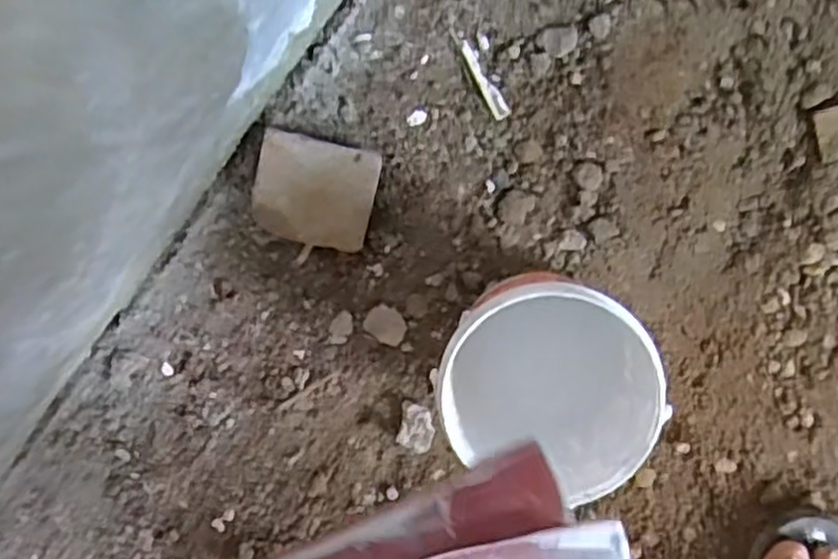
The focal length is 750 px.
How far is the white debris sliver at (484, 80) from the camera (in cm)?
64.8
